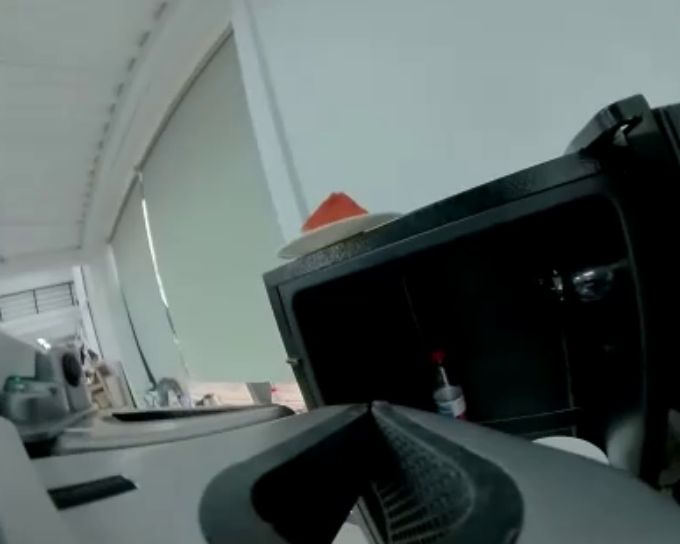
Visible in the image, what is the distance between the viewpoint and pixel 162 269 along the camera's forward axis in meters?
1.91

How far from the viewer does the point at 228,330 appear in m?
1.40

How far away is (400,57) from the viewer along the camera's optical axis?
1.730 feet

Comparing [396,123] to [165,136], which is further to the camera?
[165,136]

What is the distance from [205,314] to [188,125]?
1.18 metres

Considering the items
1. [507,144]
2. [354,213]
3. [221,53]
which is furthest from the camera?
[221,53]

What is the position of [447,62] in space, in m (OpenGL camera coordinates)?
(0.226, 0.467, -0.466)

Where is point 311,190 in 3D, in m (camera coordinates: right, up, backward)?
(-0.085, 0.233, -0.744)

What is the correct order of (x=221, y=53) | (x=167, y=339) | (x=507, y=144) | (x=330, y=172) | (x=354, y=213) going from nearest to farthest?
(x=354, y=213) < (x=507, y=144) < (x=330, y=172) < (x=221, y=53) < (x=167, y=339)

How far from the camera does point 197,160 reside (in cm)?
140.0

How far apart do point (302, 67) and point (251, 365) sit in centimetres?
132.3

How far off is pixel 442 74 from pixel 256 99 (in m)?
0.64

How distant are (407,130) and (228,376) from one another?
1.59m

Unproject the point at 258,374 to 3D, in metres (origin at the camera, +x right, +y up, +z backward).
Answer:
(-0.427, -0.526, -1.307)

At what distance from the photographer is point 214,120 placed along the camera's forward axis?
1261 millimetres

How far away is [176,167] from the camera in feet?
5.20

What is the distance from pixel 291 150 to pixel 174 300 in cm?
162.0

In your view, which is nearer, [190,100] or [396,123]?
[396,123]

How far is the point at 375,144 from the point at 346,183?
125 mm

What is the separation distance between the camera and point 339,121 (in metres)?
0.66

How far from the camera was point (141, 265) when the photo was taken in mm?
2289

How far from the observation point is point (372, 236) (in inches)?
9.17

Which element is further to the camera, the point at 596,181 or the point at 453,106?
the point at 453,106
